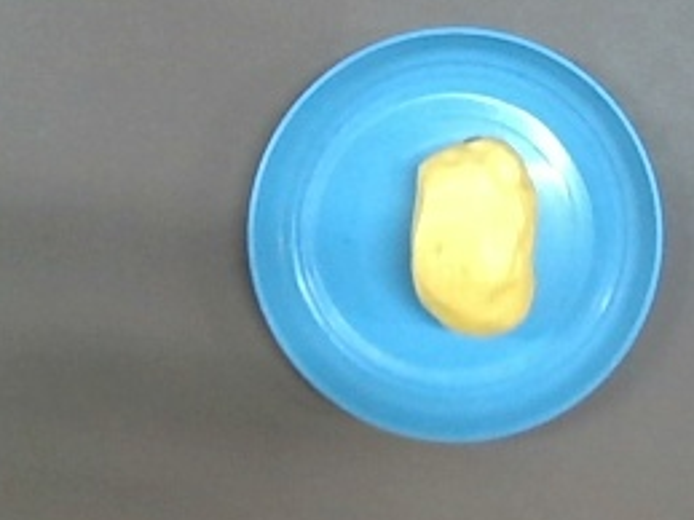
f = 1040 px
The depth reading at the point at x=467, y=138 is 50.0 centimeters.
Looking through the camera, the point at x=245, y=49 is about 51.5 centimeters away.
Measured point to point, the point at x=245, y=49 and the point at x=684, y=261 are 24.0 centimeters apart.
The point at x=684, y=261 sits 49.8 centimeters from the camera.
